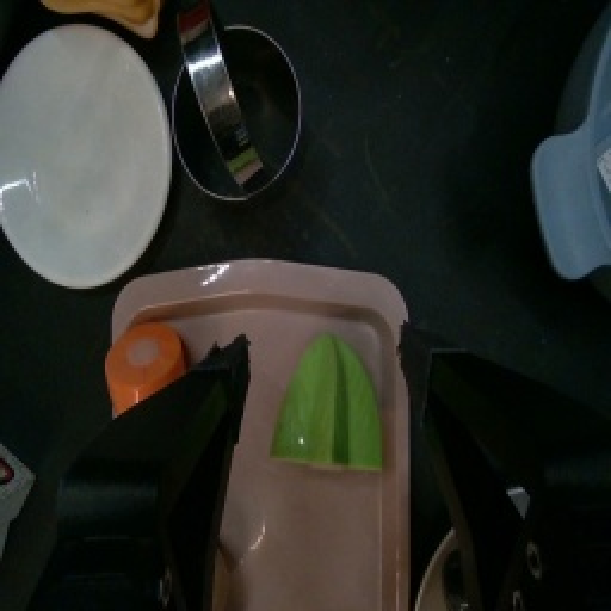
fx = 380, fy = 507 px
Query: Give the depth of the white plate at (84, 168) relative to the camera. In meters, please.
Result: 0.211 m.
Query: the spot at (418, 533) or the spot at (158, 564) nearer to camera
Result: The spot at (158, 564).
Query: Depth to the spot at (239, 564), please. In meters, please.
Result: 0.210 m.
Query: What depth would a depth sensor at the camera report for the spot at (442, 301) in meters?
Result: 0.197 m.
